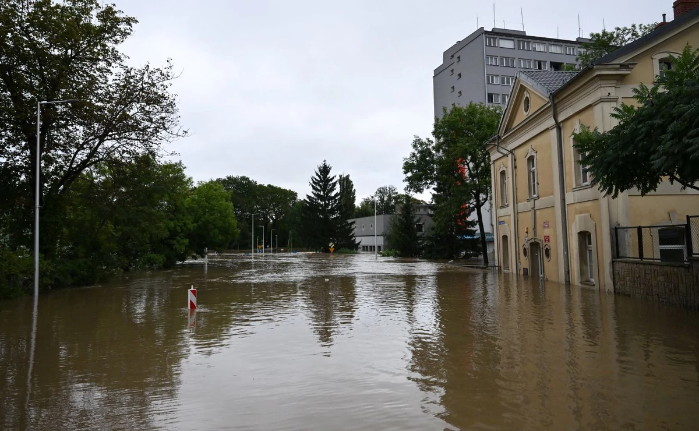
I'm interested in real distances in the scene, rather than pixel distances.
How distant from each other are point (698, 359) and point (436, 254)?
156 feet

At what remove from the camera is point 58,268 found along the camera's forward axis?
75.6ft

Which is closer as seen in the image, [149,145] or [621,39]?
[149,145]

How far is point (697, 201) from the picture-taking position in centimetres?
1750

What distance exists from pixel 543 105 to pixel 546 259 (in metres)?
6.82

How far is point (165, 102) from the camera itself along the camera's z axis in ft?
81.2

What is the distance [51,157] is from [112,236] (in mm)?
6681

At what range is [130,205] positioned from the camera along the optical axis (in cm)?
2595

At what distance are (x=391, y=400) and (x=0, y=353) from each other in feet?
24.8

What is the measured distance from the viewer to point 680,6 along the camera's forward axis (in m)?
21.1

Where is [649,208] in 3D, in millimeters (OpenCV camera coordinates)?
(10066, -244, 17156)

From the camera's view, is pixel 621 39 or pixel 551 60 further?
pixel 551 60

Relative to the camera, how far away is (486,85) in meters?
67.2

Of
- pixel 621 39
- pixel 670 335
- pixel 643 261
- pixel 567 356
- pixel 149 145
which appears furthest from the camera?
pixel 621 39

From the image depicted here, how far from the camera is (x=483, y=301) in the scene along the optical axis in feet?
53.5

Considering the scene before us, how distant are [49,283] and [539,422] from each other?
73.3ft

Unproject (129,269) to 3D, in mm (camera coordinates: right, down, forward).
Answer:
(-17164, 4240, 39844)

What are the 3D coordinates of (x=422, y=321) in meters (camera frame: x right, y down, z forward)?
(1.74, 2.55, 12.27)

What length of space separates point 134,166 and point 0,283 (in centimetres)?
870

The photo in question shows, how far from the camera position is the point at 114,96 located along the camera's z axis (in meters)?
23.5

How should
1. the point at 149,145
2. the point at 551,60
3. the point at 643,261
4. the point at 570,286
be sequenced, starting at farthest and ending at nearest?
the point at 551,60, the point at 149,145, the point at 570,286, the point at 643,261

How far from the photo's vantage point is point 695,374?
714cm

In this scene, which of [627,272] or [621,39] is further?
[621,39]
